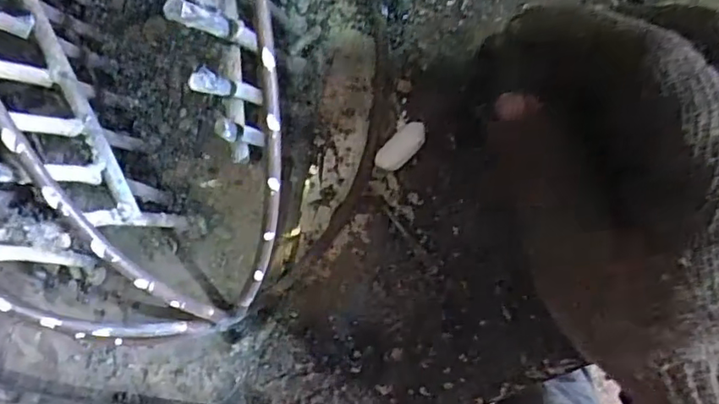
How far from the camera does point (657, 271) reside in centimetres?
16.0

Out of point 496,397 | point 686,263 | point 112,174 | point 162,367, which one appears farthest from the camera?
point 162,367

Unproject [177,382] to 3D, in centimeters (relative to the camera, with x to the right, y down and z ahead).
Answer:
(-8.0, 7.9, 25.4)

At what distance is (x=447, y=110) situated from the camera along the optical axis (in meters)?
0.240

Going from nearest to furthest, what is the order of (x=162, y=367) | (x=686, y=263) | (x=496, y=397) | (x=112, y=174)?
(x=686, y=263) → (x=112, y=174) → (x=496, y=397) → (x=162, y=367)

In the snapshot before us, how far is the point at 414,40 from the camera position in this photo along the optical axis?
0.246 meters

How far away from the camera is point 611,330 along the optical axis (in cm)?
17.5

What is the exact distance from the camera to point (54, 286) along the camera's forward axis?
265 millimetres

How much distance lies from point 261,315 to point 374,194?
0.232ft

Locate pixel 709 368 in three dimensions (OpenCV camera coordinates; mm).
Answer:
(99, 47, 164)

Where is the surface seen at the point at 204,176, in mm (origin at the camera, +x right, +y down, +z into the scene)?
(-69, -11, 259)

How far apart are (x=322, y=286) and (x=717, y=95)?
158 millimetres

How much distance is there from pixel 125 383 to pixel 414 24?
201 millimetres

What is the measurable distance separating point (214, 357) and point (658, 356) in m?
0.174

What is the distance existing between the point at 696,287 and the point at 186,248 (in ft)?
0.639

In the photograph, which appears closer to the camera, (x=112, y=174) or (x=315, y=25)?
(x=112, y=174)

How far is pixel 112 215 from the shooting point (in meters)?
0.206

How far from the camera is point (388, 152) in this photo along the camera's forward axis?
0.238 m

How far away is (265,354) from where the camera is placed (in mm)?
249

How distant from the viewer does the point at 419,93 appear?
9.58 inches

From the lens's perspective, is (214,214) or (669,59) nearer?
(669,59)

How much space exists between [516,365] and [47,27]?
0.218 m
